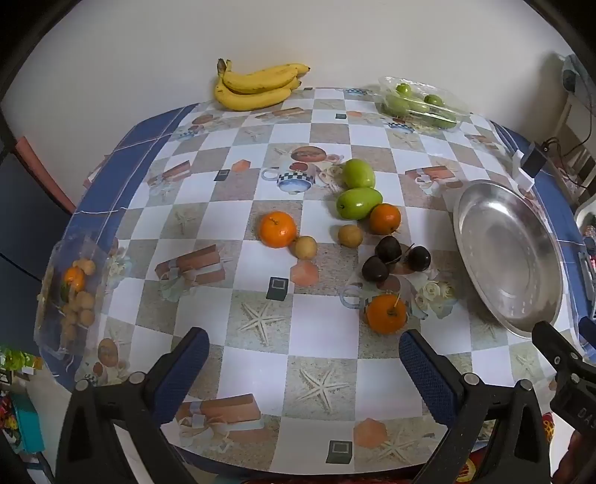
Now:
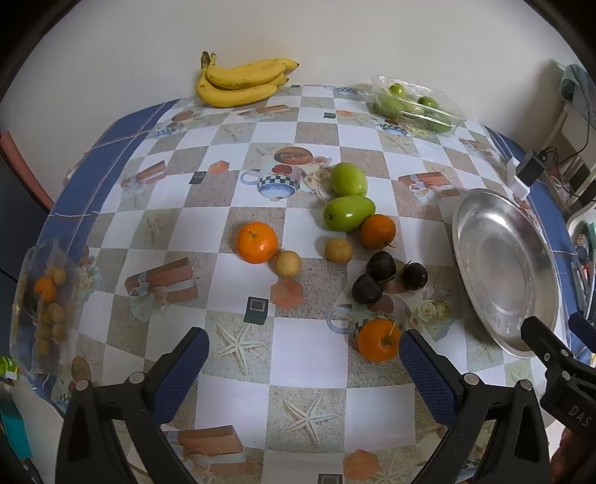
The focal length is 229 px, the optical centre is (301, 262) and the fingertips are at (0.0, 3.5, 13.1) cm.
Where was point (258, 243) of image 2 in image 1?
[279, 229]
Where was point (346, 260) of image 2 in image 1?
[356, 244]
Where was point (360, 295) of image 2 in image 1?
[369, 274]
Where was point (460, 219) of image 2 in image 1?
[462, 208]
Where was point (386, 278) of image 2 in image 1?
[392, 259]
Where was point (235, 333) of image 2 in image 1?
[258, 309]
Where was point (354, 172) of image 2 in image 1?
[362, 167]
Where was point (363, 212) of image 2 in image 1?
[371, 202]
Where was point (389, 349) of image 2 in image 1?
[395, 320]
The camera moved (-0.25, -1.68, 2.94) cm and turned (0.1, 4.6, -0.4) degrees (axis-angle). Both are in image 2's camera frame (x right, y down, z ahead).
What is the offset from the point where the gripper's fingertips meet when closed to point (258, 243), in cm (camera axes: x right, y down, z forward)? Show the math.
Same point in image 1: (279, 229)
Lens distortion: small
Corrected for the turn = (279, 229) rotated by (-0.1, -4.6, 0.4) degrees = (261, 229)
Parallax in y = 229 - 243 = -14 px
Pixels from centre = 229 - 262 = -33 px
Depth = (focal length * move down - pixels from centre * move ahead) / parallax = (229 * (-1.68) - (-33) * 2.94) / (-14) = (-384.72 - (-97.02)) / (-14) = -287.7 / (-14) = 20.6 cm
Right of the camera = (x - centre x) * depth / focal length = (258 - 301) * 20.6 / 229 = -3.9 cm
Down from the camera = (y - centre y) * depth / focal length = (243 - 262) * 20.6 / 229 = -1.7 cm
Offset = (right, down, depth) - fingertips = (-3.9, -1.7, 20.6) - (0.0, 3.5, 13.1) = (-3.9, -5.2, 7.5) cm
Would the fingertips close on that exact spot? no
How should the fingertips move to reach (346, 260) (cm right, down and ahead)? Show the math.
Same point in image 1: (356, 244)
Lens distortion: small
Corrected for the turn = (356, 244) rotated by (-0.1, -4.6, 0.4) degrees = (337, 245)
Parallax in y = 245 - 260 = -15 px
Pixels from centre = 245 - 262 = -17 px
Depth = (focal length * move down - pixels from centre * move ahead) / parallax = (229 * (-1.68) - (-17) * 2.94) / (-15) = (-384.72 - (-49.98)) / (-15) = -334.74 / (-15) = 22.3 cm
Right of the camera = (x - centre x) * depth / focal length = (346 - 301) * 22.3 / 229 = 4.4 cm
Down from the camera = (y - centre y) * depth / focal length = (260 - 262) * 22.3 / 229 = -0.2 cm
Offset = (right, down, depth) - fingertips = (4.4, -0.2, 22.3) - (0.0, 3.5, 13.1) = (4.4, -3.7, 9.2) cm
Would the fingertips close on that exact spot? no
